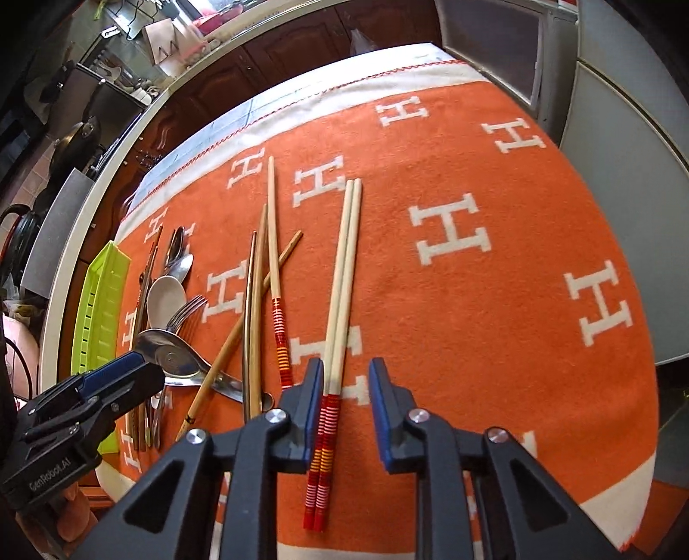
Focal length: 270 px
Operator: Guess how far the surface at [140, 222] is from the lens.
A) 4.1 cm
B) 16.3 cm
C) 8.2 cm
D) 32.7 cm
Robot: D) 32.7 cm
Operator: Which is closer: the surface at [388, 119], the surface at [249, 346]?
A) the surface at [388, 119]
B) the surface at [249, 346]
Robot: B) the surface at [249, 346]
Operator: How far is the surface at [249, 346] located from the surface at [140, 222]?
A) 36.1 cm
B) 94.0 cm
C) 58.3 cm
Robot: A) 36.1 cm
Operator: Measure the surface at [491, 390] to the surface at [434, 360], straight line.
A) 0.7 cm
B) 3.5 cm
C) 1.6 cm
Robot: B) 3.5 cm
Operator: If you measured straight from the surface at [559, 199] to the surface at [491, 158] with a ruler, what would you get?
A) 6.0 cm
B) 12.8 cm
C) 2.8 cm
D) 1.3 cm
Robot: A) 6.0 cm
